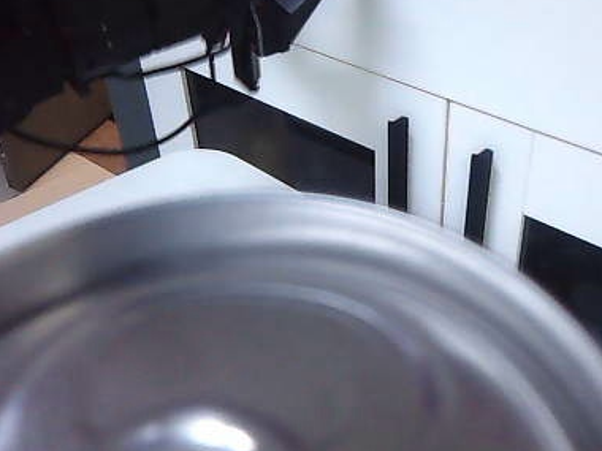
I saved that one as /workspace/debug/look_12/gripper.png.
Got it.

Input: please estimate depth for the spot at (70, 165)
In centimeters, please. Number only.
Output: 224.1
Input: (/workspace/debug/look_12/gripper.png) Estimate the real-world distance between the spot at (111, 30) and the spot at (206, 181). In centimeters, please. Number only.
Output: 27.2
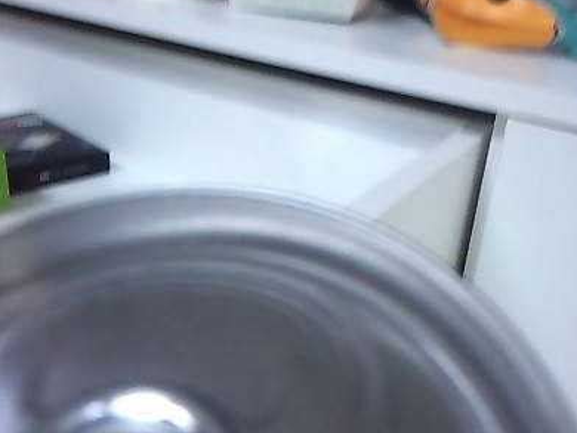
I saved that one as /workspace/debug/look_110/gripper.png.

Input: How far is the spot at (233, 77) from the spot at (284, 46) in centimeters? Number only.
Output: 9.2
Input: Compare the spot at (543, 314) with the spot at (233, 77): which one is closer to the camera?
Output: spot at (543, 314)
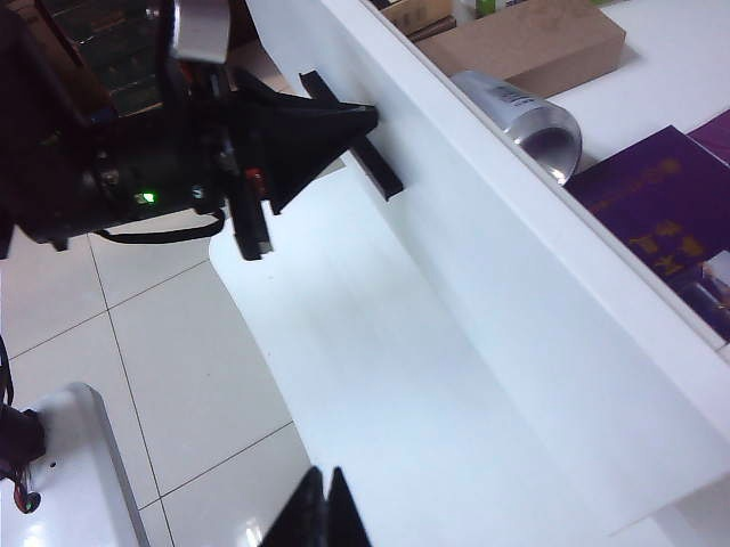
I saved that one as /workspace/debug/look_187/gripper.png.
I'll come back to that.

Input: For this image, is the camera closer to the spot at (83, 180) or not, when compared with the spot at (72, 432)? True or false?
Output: true
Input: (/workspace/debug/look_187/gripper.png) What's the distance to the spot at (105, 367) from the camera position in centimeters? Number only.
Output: 144.7
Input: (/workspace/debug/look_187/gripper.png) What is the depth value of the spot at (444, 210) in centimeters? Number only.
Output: 29.3
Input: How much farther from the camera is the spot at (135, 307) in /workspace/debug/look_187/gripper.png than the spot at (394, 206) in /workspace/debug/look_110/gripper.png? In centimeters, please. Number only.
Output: 121.3
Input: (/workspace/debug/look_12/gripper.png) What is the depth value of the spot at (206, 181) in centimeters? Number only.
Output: 65.2
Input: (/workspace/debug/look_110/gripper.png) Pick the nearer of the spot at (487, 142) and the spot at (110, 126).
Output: spot at (487, 142)
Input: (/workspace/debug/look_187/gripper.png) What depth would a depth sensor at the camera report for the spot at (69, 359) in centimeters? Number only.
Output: 148.0
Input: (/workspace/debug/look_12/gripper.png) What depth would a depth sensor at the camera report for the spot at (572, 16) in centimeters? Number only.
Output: 40.7
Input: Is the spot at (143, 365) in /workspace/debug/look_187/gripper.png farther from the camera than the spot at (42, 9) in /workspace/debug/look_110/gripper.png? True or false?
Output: true
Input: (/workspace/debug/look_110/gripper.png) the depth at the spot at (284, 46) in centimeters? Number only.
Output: 47.0
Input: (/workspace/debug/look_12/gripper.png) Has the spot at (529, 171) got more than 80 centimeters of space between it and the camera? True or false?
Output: false
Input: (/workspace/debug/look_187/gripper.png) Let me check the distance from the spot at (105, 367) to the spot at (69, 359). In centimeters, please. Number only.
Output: 12.5
